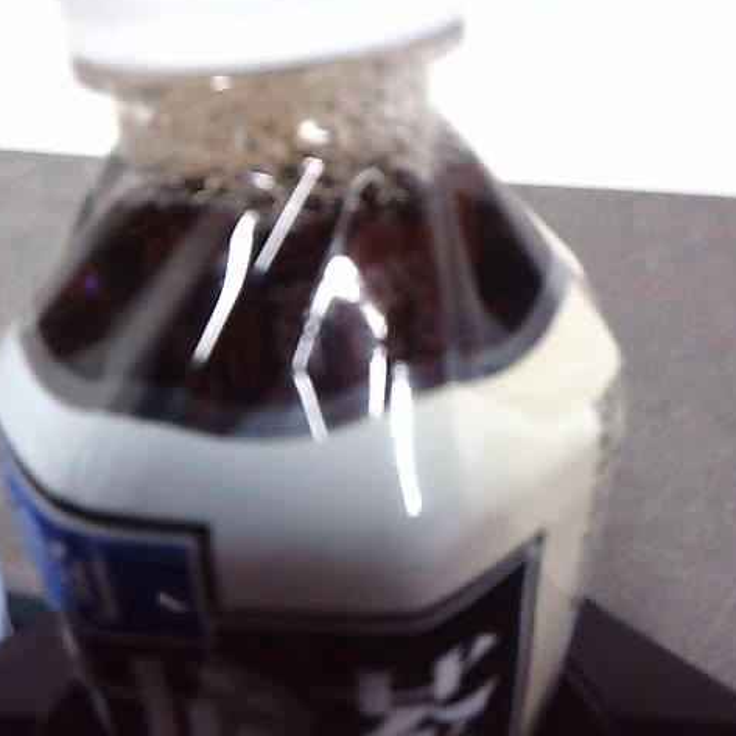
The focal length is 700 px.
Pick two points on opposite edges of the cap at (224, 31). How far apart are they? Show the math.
Physical size ≈ 28.4 cm
Endpoints: (69, 31), (445, 31)
Size in the image = 445 − 69 = 376 px
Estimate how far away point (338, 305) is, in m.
0.187
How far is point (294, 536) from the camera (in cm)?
17.7
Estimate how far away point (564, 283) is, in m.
0.302
